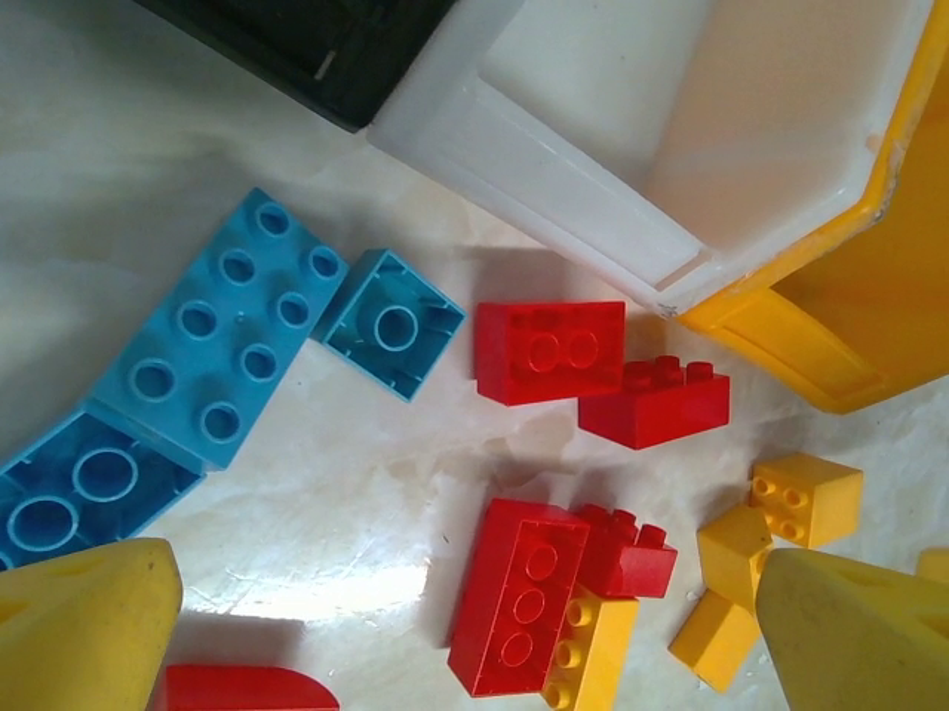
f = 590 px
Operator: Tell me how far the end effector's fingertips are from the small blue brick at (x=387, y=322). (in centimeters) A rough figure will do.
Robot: 9
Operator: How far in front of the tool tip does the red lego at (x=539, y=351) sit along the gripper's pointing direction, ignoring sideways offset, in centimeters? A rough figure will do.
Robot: 10
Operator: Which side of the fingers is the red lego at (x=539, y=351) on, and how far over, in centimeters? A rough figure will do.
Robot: right by 2
